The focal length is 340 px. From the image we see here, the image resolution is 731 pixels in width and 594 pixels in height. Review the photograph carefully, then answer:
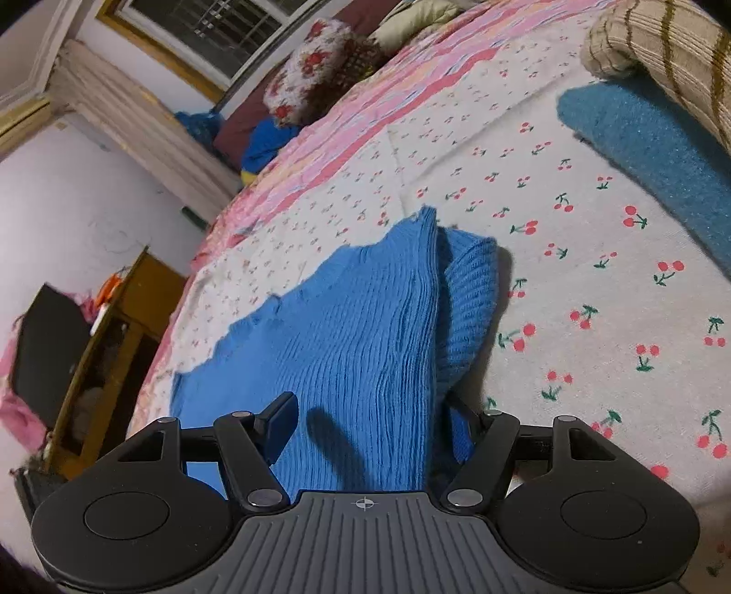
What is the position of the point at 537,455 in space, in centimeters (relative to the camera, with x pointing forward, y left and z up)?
(8.0, -4.7, -3.9)

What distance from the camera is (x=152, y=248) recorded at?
1953 millimetres

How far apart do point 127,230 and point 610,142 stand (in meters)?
2.461

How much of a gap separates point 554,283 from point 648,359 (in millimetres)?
62

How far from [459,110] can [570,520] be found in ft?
1.289

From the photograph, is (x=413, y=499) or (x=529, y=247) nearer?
(x=413, y=499)

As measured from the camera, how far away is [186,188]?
79.65 inches

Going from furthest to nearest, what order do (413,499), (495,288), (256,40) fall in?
(256,40)
(495,288)
(413,499)

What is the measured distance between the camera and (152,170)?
6.284ft

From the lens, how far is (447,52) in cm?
48.6

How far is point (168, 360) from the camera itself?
0.637 metres

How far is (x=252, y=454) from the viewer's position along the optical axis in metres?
0.070

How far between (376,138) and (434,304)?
38.7 cm

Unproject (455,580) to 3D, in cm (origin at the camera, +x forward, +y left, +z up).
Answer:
(3.6, -1.3, -3.8)

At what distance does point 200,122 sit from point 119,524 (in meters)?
2.552

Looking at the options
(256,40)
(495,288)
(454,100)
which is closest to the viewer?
(495,288)

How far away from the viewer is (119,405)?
105.0cm

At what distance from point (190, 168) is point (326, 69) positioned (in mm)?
1246

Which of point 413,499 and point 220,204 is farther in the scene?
point 220,204

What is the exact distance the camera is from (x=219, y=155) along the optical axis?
2.048 meters

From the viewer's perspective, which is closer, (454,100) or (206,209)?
(454,100)

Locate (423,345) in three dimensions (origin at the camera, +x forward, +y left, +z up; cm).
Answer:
(12.9, -2.2, -1.2)

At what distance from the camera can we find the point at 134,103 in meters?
1.611
